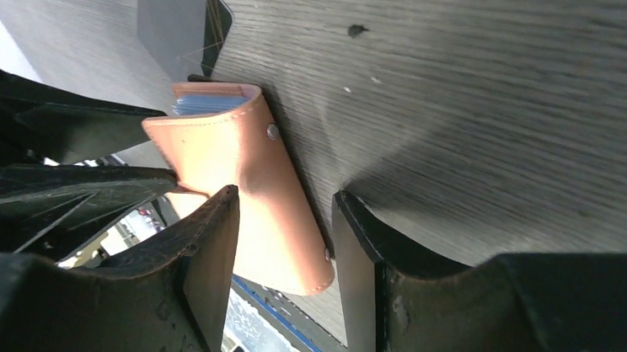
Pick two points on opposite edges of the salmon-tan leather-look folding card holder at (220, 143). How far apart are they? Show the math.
Real size ≈ 11.5 cm
Edge pixels: (189, 82), (275, 289)
Size in the image = √((275 − 189)² + (289 − 82)²) = 224 px
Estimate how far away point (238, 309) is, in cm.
48.2
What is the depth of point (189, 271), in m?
0.07
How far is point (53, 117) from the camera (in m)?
0.18
